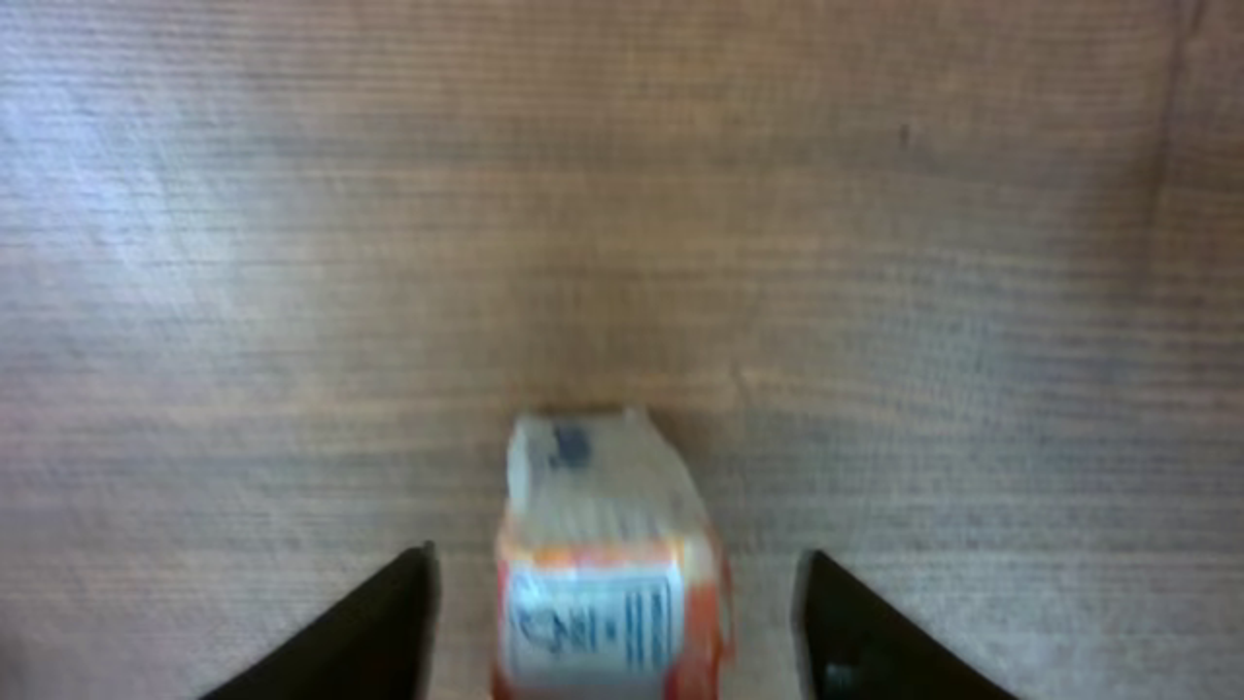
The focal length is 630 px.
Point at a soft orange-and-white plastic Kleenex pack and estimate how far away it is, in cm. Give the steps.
Location: (611, 560)
Edge pixels: (498, 554), (722, 554)
Size in pixels = 722 - 498 = 224 px
Physical size ≈ 2.6 cm
Depth = focal length · physical size / size in pixels = 630 · 2.6 / 224 = 7.3 cm
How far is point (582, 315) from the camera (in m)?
0.115
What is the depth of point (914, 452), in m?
0.122
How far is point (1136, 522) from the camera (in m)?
0.128
